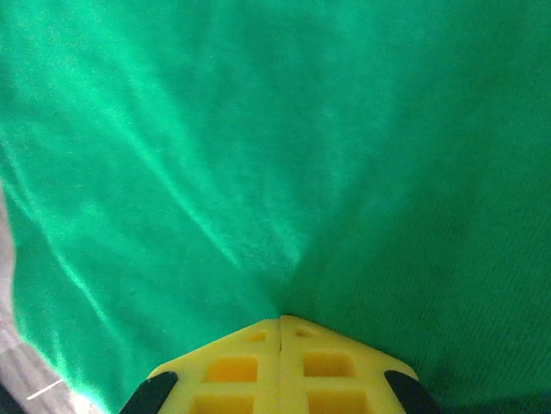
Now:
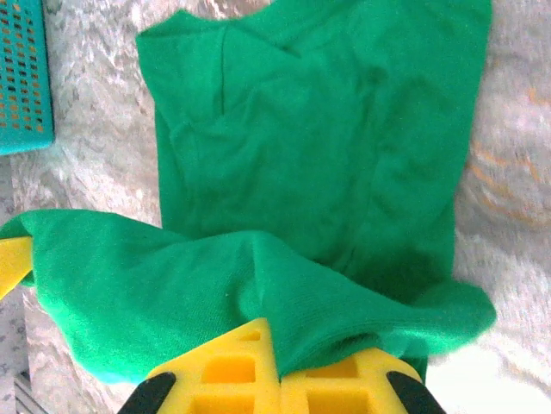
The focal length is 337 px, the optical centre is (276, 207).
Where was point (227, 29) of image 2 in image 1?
out of view
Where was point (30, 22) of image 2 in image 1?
out of view
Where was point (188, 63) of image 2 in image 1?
out of view
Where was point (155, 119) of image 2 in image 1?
out of view
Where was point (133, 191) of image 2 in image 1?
out of view
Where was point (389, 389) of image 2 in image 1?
on the gripper
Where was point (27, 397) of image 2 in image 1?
out of view
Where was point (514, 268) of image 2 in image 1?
out of view
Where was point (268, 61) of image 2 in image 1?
out of view
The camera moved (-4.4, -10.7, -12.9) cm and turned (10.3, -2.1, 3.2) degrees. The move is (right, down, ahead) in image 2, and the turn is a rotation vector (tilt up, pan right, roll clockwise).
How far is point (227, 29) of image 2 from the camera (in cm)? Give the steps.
Same point in image 1: out of view, so can't triangulate
Depth ≈ 24.7 cm
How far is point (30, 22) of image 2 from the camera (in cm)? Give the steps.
Same point in image 1: out of view, so can't triangulate
Depth ≈ 40.7 cm
